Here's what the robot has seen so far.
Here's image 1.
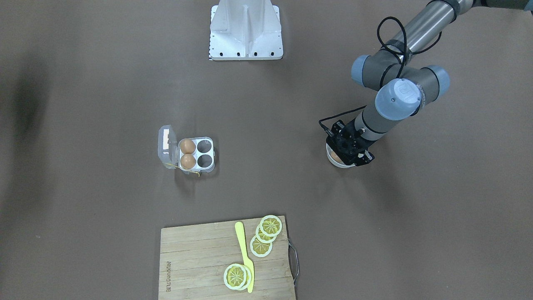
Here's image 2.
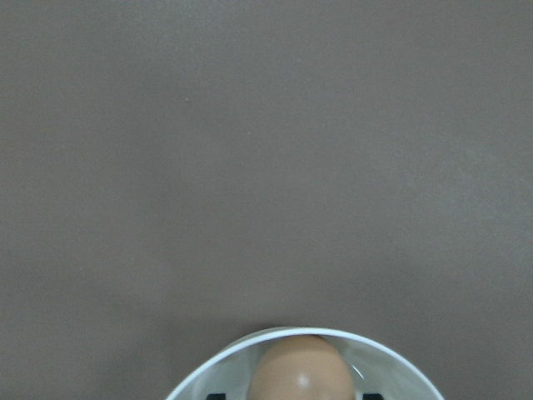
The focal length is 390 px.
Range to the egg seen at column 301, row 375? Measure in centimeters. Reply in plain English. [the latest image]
The depth of the egg seen at column 301, row 375 is 13.4 cm.
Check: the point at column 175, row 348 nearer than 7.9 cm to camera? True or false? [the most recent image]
false
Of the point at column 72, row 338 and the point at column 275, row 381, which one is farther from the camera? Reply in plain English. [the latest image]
Out of the point at column 275, row 381 and the point at column 72, row 338, the one further from the camera is the point at column 72, row 338.
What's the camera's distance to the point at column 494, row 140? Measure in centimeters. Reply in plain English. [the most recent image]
The camera sees the point at column 494, row 140 at a depth of 19.2 cm.
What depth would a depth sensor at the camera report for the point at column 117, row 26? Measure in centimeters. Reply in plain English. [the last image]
The point at column 117, row 26 sits 17.5 cm from the camera.
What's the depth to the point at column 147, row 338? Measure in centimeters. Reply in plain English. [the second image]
Measured from the camera, the point at column 147, row 338 is 17.0 cm away.
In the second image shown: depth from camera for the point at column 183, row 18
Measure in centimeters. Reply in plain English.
From the lens, the point at column 183, row 18 is about 17.8 cm away.
